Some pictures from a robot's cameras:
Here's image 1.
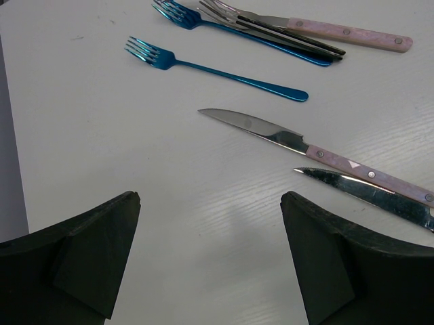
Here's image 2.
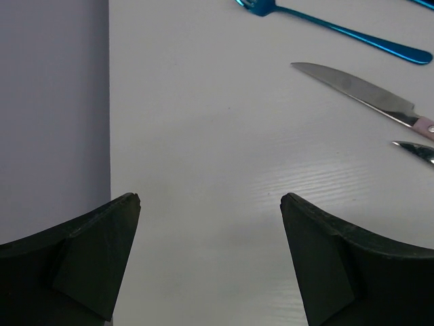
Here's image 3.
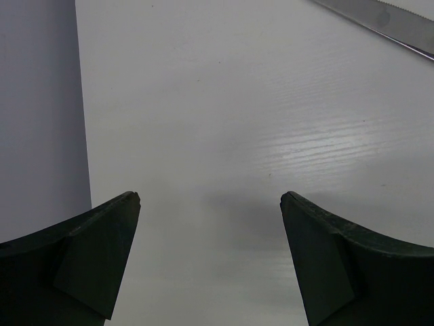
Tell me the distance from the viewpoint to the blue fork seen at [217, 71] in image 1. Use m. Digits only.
0.29
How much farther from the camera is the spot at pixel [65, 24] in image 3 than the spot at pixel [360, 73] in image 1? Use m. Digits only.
0.06
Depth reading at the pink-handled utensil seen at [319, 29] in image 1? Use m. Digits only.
0.26
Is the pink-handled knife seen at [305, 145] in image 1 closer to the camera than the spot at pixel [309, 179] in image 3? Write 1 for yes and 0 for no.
0
